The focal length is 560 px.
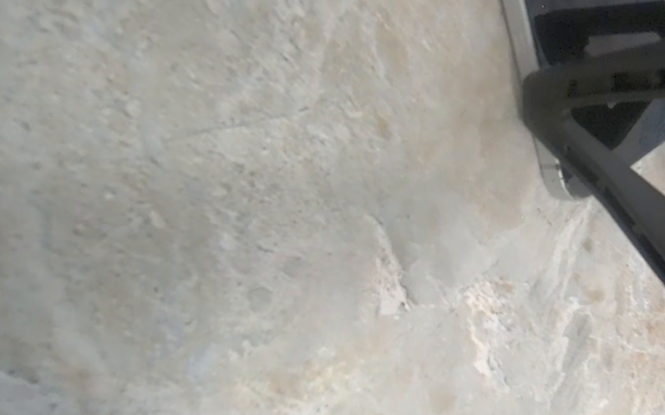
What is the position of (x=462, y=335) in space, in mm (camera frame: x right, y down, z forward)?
(37, 33, 151)

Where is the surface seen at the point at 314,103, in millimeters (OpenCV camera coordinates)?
(-3, -22, 128)

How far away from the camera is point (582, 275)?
0.17m

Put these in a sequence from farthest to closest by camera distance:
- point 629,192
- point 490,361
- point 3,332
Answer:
point 490,361 > point 629,192 > point 3,332

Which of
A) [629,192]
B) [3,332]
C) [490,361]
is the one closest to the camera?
[3,332]

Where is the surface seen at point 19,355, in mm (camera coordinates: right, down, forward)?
(-50, 23, 106)

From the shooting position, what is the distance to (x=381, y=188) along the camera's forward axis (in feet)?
0.45

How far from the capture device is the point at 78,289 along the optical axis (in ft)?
0.36

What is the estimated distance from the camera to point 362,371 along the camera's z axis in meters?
0.14

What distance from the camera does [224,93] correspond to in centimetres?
11.9

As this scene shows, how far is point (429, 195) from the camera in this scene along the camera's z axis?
0.14 m

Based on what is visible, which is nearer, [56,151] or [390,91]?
[56,151]

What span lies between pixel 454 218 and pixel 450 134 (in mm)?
21

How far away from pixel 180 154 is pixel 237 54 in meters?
0.02

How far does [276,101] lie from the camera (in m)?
0.12

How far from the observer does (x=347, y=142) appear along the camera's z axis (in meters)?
0.13

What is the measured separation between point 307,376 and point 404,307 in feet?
0.09

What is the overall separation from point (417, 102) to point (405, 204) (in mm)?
25

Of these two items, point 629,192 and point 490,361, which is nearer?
point 629,192

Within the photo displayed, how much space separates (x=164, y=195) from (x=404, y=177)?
0.06 meters

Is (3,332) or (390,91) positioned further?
(390,91)

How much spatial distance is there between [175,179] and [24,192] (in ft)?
0.08

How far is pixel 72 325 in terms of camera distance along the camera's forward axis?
0.358 ft
